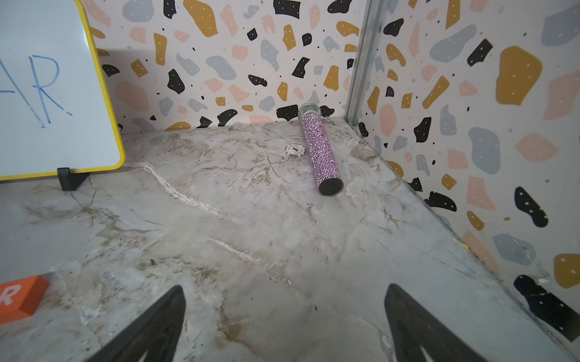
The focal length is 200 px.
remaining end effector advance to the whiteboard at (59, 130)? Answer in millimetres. Roughly 213 millimetres.
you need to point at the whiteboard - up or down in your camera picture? Up.
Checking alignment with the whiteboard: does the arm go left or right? Left.
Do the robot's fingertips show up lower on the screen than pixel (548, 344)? No.
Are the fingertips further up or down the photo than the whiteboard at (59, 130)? Down.
